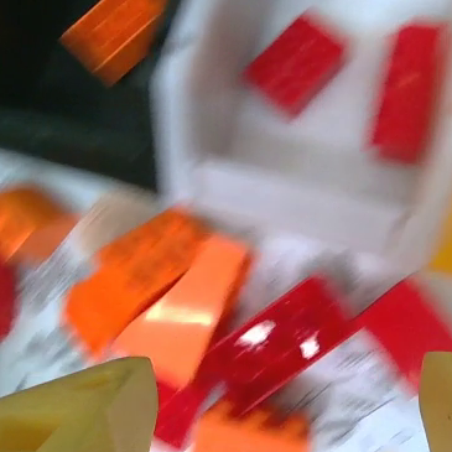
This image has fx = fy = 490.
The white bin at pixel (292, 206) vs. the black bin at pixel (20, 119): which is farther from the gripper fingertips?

black bin

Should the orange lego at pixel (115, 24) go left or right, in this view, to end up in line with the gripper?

right

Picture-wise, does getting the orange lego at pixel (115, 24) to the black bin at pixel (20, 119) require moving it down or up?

down

